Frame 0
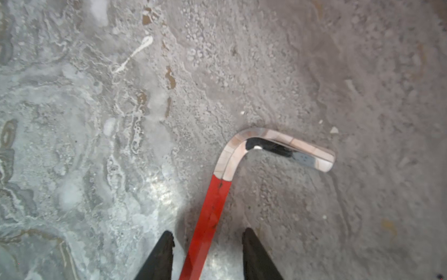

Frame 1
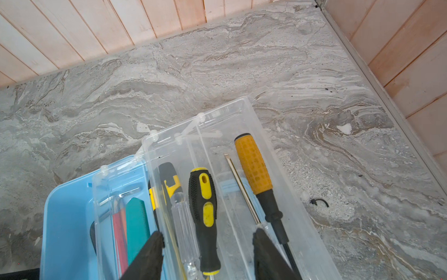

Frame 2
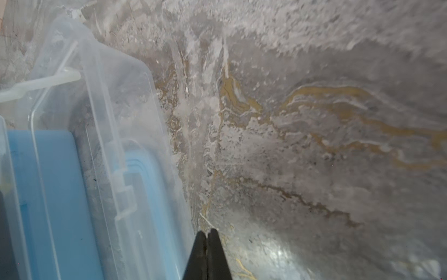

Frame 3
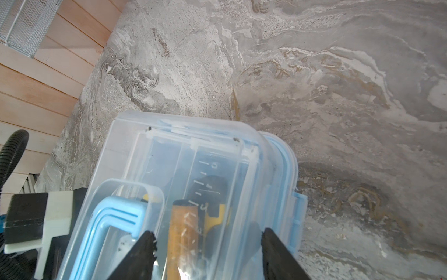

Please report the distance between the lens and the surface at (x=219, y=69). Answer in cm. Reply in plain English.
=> The camera is separated from the surface at (x=219, y=69) by 27.9 centimeters.
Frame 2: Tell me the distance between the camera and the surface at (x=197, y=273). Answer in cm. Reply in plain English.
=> As far as I can tell, the surface at (x=197, y=273) is 6.6 centimeters from the camera.
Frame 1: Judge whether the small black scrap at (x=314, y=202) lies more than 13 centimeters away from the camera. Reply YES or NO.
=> YES
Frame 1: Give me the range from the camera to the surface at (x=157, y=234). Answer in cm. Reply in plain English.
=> The surface at (x=157, y=234) sits 8.5 centimeters from the camera.
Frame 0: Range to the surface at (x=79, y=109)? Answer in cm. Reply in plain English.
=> From where the picture was taken, the surface at (x=79, y=109) is about 10.0 centimeters away.
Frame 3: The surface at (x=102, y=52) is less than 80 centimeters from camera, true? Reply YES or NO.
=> YES
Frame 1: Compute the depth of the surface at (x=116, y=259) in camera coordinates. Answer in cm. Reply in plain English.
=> The surface at (x=116, y=259) appears at a camera distance of 26.0 centimeters.
